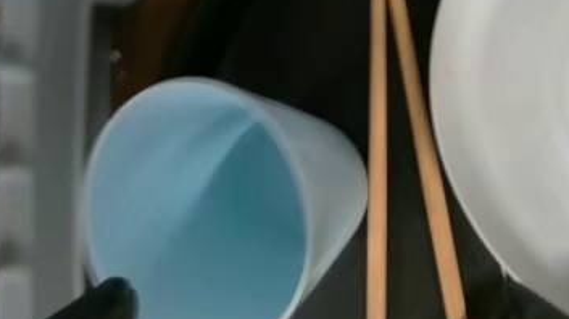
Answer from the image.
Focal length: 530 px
The forward distance from the fingertips along the gripper's axis to the cup is 4 in.
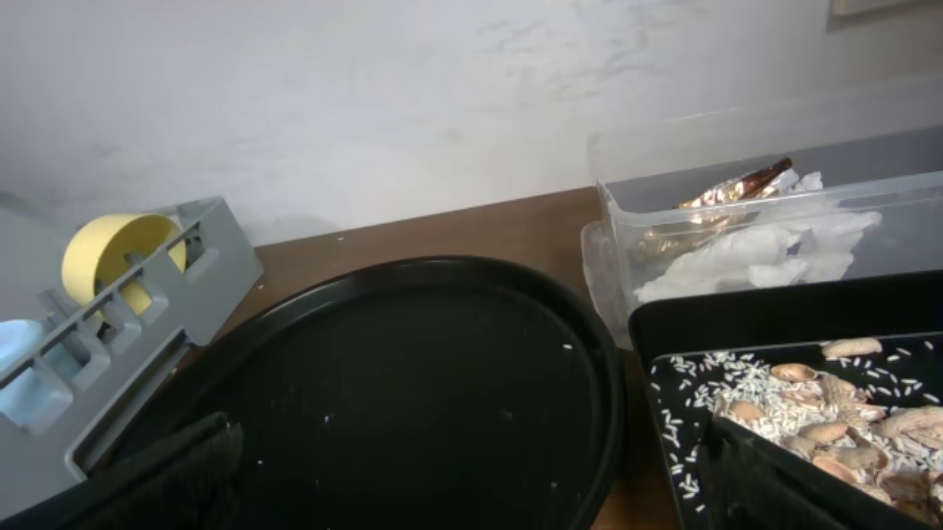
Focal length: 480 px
The forward distance from the fingertips along the gripper's axis to the black tray seen at (417, 384) is 8 in.
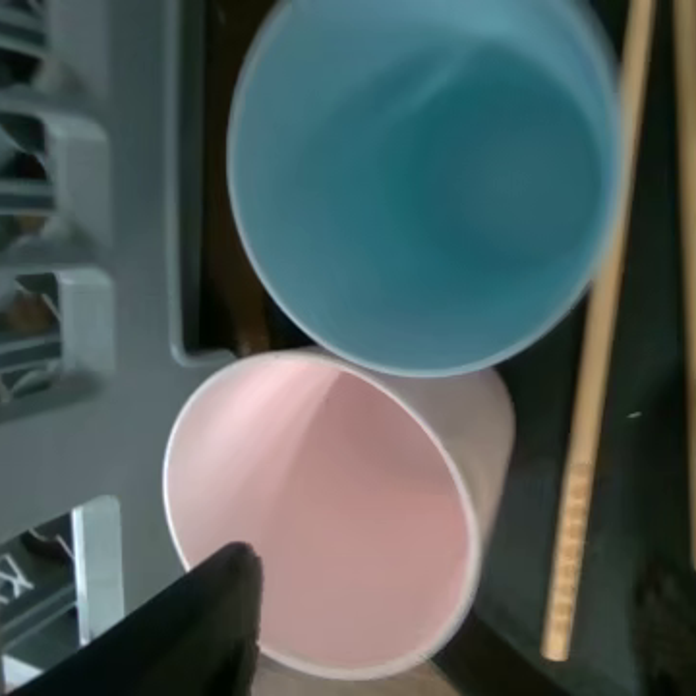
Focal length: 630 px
The forward distance from the fingertips along the gripper's axis to the blue cup is 4 in.
